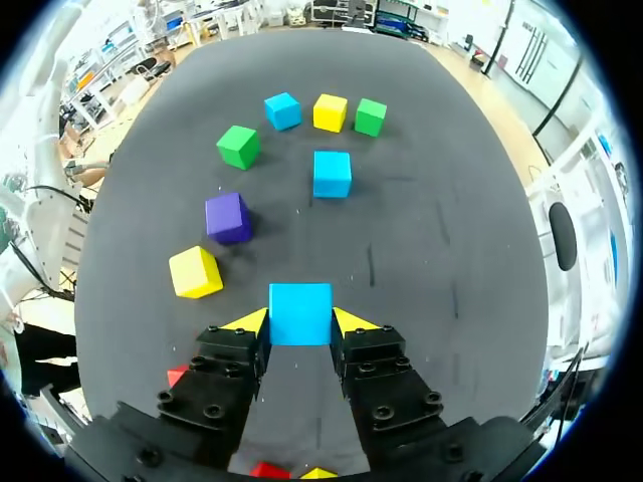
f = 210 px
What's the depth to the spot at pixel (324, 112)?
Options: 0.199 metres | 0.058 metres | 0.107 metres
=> 0.199 metres
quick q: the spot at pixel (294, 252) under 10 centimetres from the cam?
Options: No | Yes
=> No
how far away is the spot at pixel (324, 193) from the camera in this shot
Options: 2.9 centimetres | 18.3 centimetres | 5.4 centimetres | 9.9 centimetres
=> 18.3 centimetres
